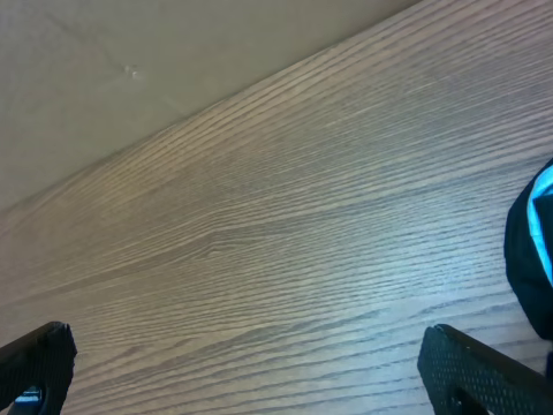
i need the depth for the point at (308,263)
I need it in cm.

33.8

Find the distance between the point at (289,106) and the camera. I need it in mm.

386

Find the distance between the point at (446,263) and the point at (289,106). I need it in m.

0.208

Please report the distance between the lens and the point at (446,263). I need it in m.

0.288

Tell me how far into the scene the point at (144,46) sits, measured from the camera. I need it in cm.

34.7

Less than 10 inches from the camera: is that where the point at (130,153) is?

No

